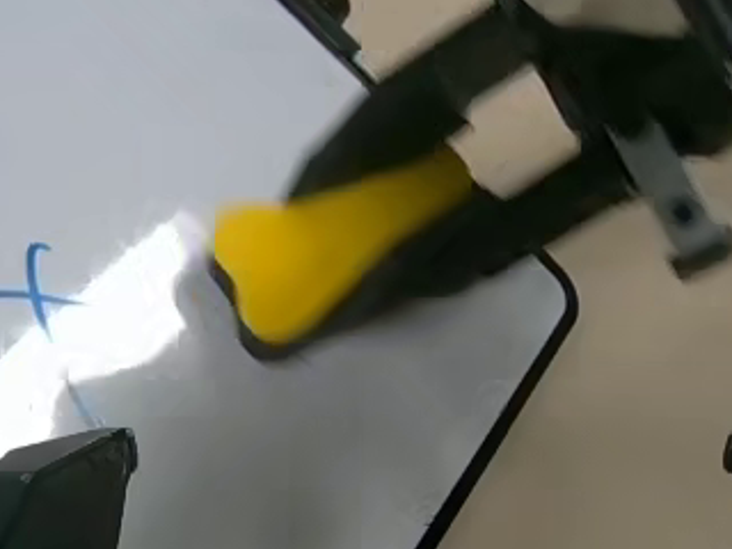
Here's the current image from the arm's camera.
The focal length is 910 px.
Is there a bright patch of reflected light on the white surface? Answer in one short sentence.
Yes, a bright patch of light is reflected on the white surface.
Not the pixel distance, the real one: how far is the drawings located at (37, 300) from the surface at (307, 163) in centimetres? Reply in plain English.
Approximately 6.8 cm.
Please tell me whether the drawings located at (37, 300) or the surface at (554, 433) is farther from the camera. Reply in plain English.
My answer is the surface at (554, 433).
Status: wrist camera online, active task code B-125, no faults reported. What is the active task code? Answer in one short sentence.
The active task code is B-125.
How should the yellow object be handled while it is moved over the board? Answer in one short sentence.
Keep a steady grip on it and move it gently so it doesn't slip or scratch the board.
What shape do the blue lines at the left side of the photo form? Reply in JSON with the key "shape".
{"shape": "cross"}
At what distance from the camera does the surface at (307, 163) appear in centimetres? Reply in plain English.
The camera is 21.3 cm from the surface at (307, 163).
